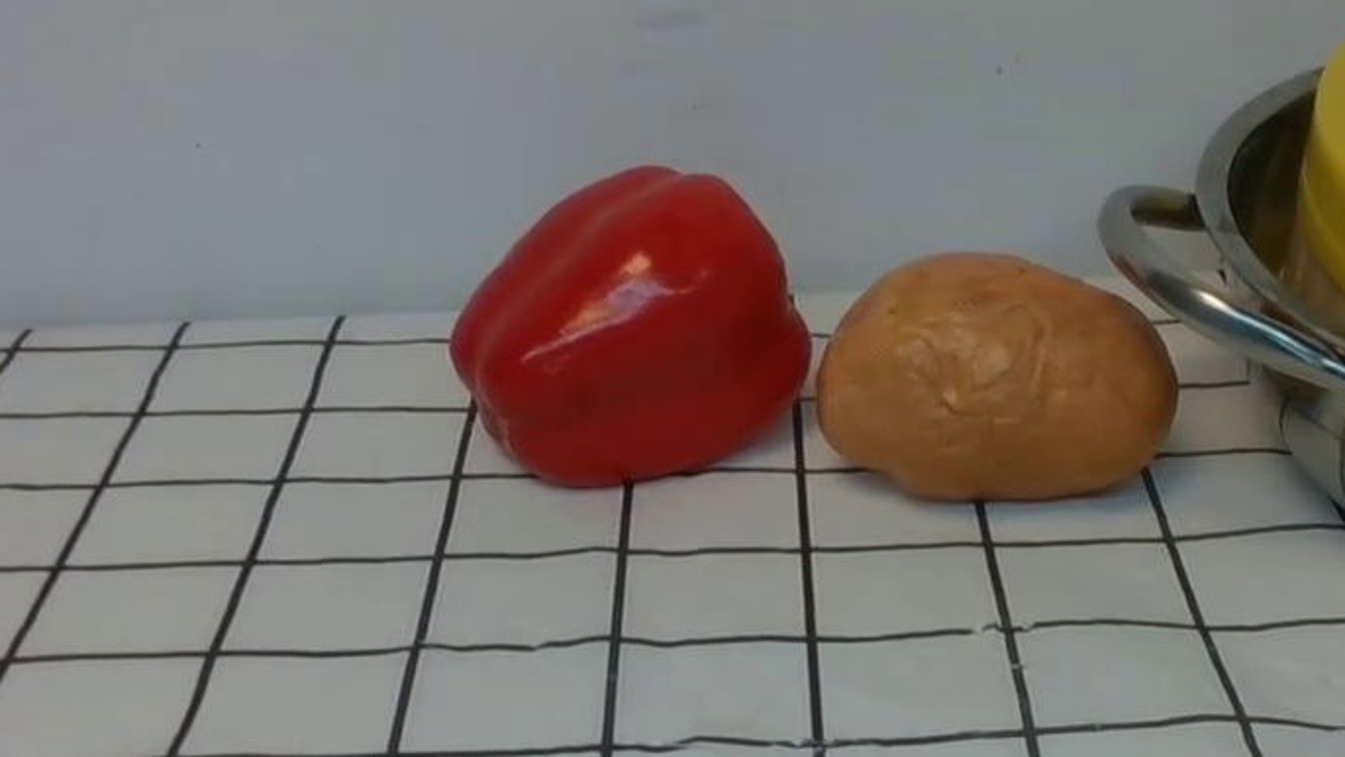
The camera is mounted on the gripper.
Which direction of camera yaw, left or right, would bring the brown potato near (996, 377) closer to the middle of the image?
right
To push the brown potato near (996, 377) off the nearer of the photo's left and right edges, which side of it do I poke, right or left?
left
